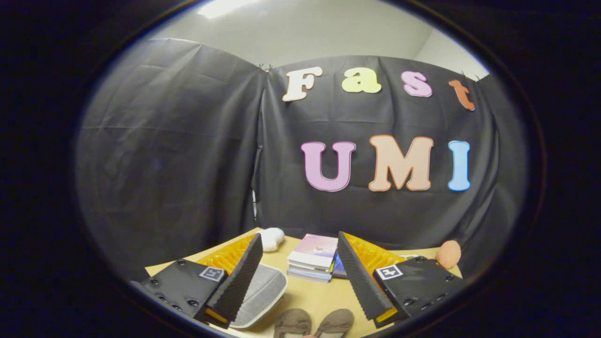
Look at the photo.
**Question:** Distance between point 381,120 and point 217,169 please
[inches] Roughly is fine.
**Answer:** 36 inches.

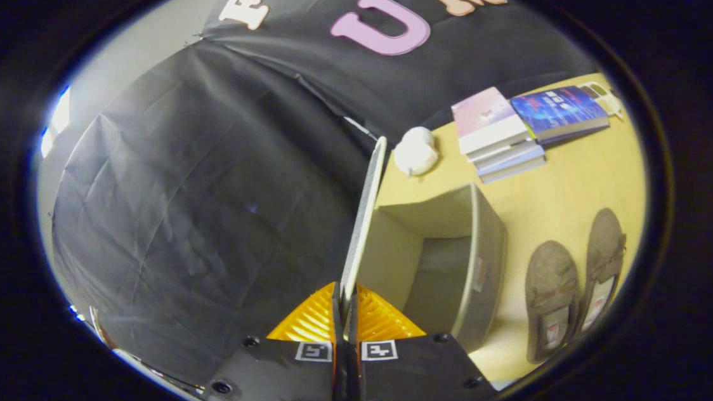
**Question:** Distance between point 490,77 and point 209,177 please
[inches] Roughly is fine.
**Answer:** 41 inches.

